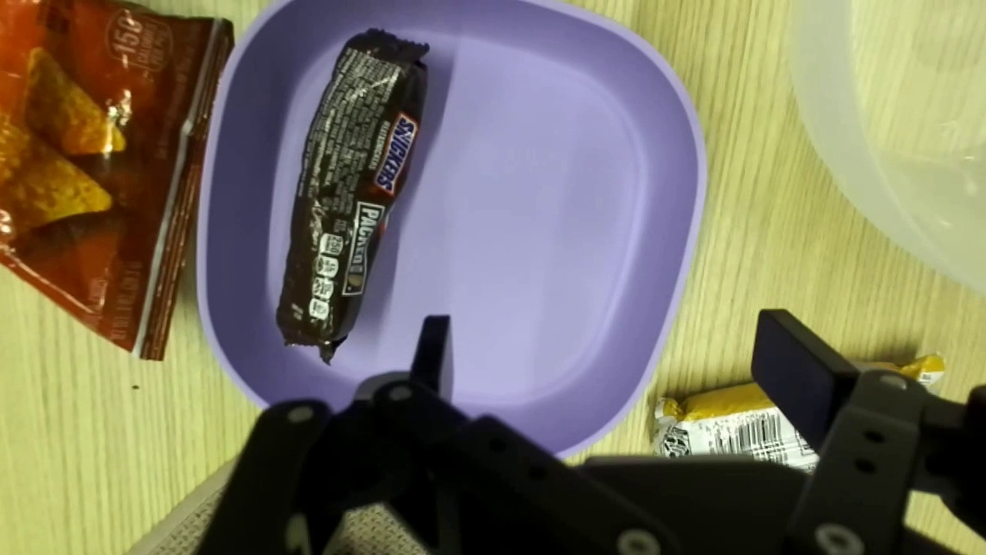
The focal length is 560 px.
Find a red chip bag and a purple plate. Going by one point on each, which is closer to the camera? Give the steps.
Red chip bag: at (85, 155), depth ≈ 20.1 cm
Purple plate: at (508, 216), depth ≈ 24.0 cm
Comparison: 20.1 < 24.0
Answer: red chip bag
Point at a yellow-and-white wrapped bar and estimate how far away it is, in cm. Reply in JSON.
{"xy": [739, 419], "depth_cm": 24.0}
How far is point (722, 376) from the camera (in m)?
0.263
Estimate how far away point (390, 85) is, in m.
0.199
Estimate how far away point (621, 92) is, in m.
0.225
